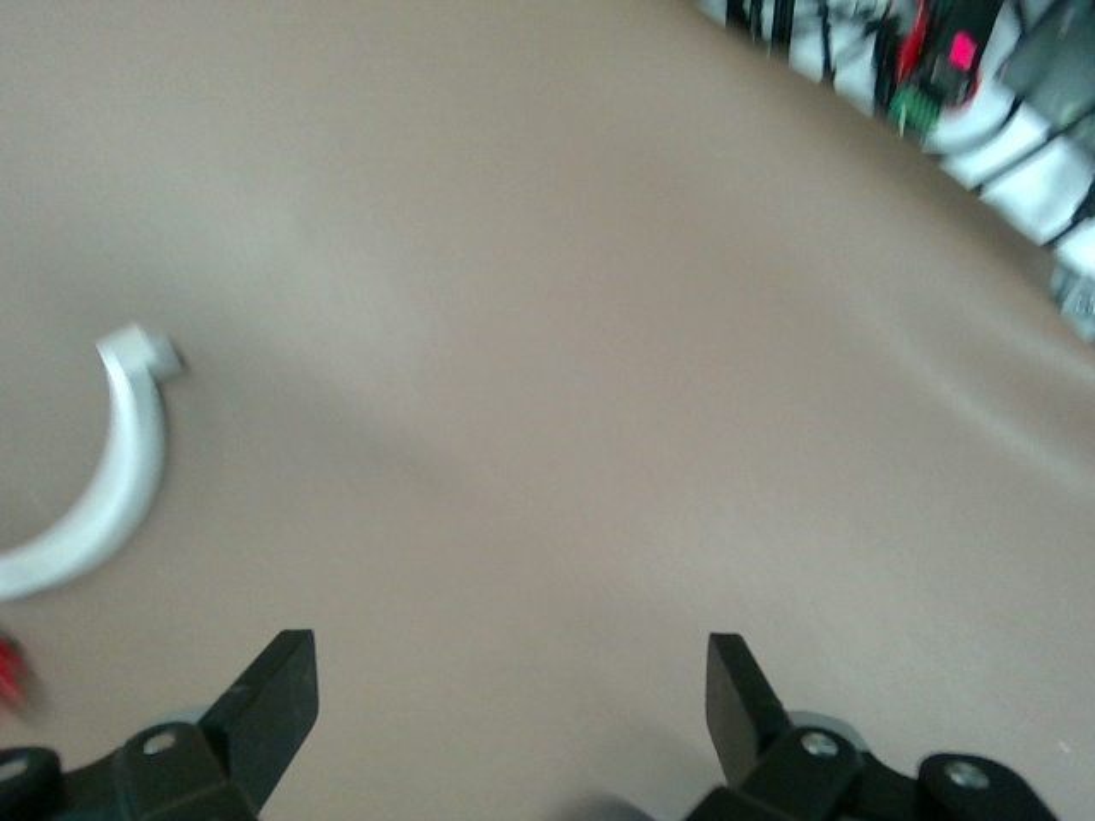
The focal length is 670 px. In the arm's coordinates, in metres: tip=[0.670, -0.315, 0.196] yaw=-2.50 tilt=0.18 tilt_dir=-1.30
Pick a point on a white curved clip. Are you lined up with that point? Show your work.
White curved clip: pixel (105, 517)
Spot straight below the gripper: (512, 559)
Error right in the picture ≈ -0.216 m
Error up in the picture ≈ 0.028 m
Picture right, in the arm's axes = (cos(yaw), sin(yaw)) = (cos(-2.50), sin(-2.50)) = (-0.801, -0.598)
Picture up, in the arm's axes = (-sin(yaw), cos(yaw)) = (0.598, -0.801)
Move = error right * picture right + error up * picture up = -0.216 * (-0.801, -0.598) + 0.028 * (0.598, -0.801) = (0.190, 0.107) m
Target = tip + move = (0.670, -0.315) + (0.190, 0.107) = (0.860, -0.208) m
Distance to move = sqrt(0.190^2 + 0.107^2) = 0.218 m
Lined up (within 0.02 m)? 0.218 >= 0.02, so no
